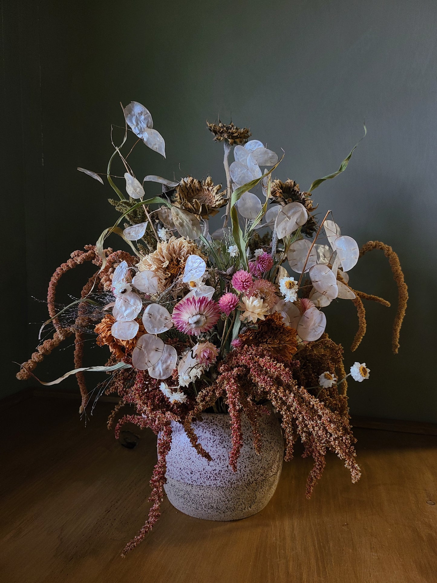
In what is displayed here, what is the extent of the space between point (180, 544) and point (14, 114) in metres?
1.34

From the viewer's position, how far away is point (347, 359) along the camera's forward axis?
123 centimetres

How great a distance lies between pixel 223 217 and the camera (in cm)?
106

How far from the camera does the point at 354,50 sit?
117cm

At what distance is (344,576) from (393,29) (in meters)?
1.31

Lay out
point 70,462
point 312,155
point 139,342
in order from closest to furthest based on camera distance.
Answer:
1. point 139,342
2. point 70,462
3. point 312,155

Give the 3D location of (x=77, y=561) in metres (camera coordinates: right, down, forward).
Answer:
(-0.24, 0.46, 0.70)

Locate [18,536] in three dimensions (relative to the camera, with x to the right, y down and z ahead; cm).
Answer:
(-37, 45, 75)

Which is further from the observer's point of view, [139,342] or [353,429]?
[353,429]

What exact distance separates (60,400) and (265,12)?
1402 mm

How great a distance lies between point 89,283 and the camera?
86 cm

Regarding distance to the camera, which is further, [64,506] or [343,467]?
[343,467]

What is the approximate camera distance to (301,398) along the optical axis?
0.66 m

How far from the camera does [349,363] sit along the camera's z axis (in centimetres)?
124

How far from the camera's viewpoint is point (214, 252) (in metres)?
0.79

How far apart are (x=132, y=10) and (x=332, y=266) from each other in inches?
43.9

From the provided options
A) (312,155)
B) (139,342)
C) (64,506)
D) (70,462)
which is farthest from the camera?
(312,155)

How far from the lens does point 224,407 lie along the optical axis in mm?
776

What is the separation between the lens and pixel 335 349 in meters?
0.81

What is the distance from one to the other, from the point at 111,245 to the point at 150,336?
77 centimetres

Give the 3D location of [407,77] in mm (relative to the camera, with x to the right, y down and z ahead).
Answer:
(523, -594, 1139)

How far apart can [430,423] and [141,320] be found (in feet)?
3.12

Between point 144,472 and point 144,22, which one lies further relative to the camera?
point 144,22
